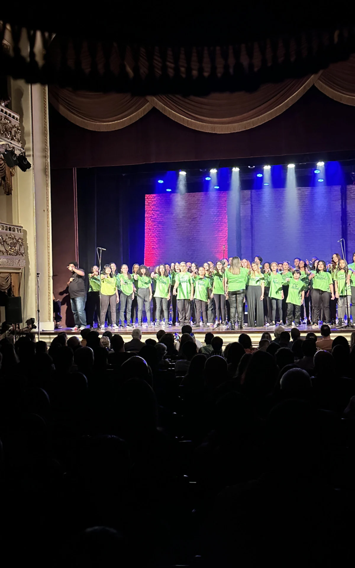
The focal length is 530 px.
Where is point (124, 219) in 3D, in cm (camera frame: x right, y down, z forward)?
(-150, -184, 1504)

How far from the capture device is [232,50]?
11.1 meters

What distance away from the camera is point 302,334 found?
1073 centimetres

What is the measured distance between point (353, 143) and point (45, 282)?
25.2ft

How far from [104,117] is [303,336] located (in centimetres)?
657

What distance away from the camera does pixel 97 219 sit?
14508mm

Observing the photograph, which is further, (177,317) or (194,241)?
(194,241)

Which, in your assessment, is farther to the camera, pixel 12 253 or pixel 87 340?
pixel 12 253

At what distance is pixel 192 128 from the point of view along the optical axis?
12117 millimetres

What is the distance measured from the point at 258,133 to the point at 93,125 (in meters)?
3.77

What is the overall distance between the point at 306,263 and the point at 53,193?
6.91 metres

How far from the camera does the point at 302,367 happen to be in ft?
15.4

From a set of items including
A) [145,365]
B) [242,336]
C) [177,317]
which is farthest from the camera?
[177,317]

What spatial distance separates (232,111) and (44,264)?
5.61 metres

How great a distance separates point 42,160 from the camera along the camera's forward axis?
12734mm

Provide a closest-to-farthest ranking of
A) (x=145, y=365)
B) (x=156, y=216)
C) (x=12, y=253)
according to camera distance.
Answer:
(x=145, y=365), (x=12, y=253), (x=156, y=216)

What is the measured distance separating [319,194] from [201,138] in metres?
4.92

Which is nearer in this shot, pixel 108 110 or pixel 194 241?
pixel 108 110

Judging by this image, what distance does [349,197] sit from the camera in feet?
50.0

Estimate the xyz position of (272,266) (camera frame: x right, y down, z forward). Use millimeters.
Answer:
(2154, -400, 12016)

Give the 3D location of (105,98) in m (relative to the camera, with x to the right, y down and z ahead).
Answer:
(-1.62, -4.17, 11.93)

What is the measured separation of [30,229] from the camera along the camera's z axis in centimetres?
1226

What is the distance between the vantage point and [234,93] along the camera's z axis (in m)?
11.6
